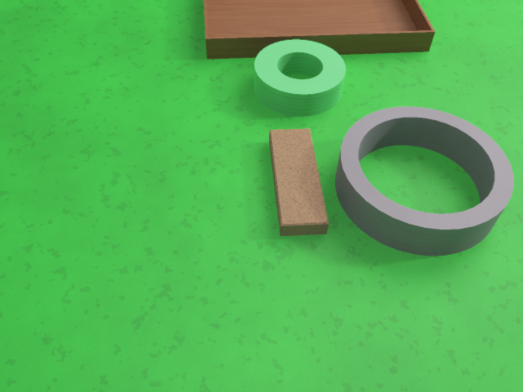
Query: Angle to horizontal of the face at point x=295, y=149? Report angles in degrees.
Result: About 0 degrees.
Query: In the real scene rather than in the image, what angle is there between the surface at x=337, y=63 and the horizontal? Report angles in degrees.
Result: About 0 degrees.
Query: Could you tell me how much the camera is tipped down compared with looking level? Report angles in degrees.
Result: About 50 degrees.
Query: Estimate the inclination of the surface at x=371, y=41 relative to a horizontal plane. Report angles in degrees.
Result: About 90 degrees.
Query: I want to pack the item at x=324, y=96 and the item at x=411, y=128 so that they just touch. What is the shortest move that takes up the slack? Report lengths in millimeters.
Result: About 37 mm.
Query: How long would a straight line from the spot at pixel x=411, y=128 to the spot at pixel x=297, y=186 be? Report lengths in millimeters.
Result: About 87 mm.
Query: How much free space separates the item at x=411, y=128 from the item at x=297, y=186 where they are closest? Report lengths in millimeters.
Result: About 11 mm.
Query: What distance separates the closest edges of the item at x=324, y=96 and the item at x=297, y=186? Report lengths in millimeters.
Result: About 23 mm.
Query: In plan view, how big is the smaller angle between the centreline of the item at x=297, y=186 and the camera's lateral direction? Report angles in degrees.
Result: About 86 degrees.
